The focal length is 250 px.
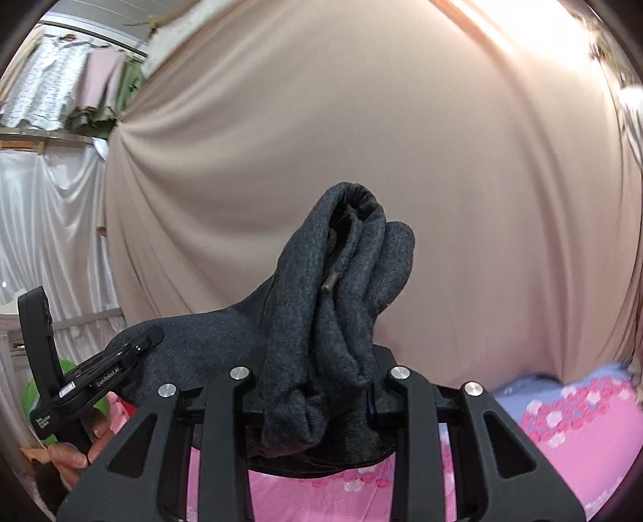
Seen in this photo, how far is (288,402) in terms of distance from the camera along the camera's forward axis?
0.225 ft

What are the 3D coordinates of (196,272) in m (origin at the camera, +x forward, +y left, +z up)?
(0.510, 0.278, -0.027)

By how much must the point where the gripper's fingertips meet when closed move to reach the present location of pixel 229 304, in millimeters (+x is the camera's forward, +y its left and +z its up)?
(354, 186, -54)

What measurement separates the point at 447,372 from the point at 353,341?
0.375 metres

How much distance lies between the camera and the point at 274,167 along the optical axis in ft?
1.223

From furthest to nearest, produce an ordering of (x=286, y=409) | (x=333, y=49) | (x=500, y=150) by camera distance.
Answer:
(x=333, y=49), (x=500, y=150), (x=286, y=409)

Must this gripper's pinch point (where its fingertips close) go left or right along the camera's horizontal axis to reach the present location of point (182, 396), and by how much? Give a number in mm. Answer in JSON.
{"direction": "left", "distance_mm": 47}

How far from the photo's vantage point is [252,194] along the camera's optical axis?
397mm

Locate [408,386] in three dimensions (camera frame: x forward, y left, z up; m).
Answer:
(0.070, -0.029, -0.041)

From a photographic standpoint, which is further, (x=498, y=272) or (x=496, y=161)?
(x=498, y=272)

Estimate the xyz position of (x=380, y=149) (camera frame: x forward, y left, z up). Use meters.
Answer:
(0.313, -0.086, 0.154)

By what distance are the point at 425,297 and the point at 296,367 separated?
30.7 cm

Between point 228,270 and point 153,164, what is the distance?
0.381 metres

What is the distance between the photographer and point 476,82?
9.12 inches

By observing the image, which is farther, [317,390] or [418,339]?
[418,339]

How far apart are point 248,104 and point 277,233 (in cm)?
25.3

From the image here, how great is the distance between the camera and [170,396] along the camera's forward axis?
0.201ft

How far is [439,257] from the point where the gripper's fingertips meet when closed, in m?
0.255

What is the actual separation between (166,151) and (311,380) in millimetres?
631

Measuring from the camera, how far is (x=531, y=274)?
279mm

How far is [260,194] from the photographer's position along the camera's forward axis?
1.284 ft

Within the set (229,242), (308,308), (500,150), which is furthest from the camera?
(229,242)

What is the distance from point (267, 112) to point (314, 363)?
0.413m

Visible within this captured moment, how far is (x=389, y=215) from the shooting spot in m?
0.328

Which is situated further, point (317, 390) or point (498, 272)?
point (498, 272)

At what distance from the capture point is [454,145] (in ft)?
0.896

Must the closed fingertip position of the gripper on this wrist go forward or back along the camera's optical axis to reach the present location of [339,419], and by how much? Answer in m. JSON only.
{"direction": "back", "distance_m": 0.054}
